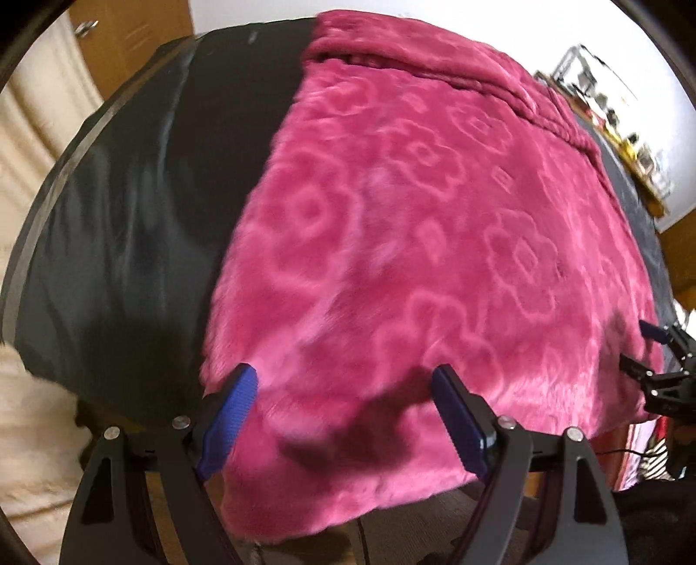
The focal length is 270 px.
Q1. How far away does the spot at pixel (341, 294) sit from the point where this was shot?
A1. 125 mm

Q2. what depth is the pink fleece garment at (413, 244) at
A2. 135 mm

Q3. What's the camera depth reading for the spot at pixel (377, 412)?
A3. 110 mm

